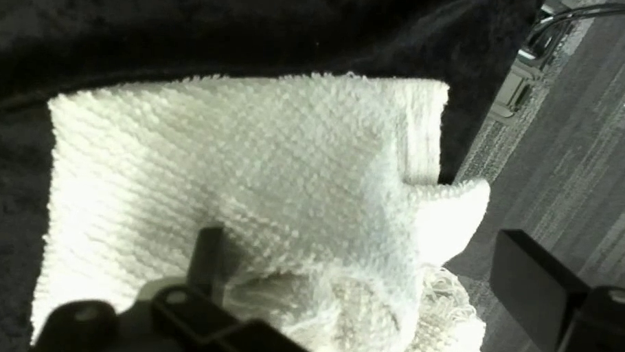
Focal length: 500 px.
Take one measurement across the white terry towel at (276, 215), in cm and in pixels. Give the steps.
Physical span ≈ 17.2 cm
Edges: (49, 206), (478, 223)
Apparent span = √((478 - 49)² + (223 - 206)²) = 429 px
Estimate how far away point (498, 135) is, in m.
1.222
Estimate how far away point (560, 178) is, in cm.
131.8
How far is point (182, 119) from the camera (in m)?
0.160
